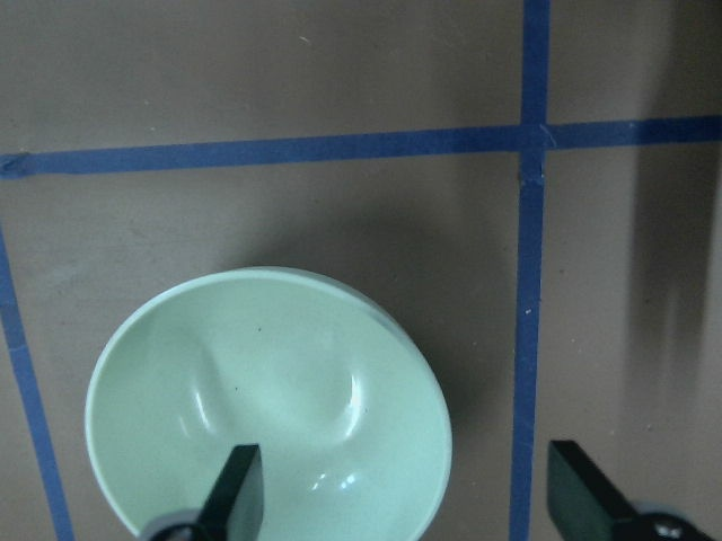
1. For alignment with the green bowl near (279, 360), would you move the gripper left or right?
Left, judging by the image.
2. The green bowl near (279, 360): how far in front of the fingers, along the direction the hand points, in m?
0.079 m in the pointing direction.
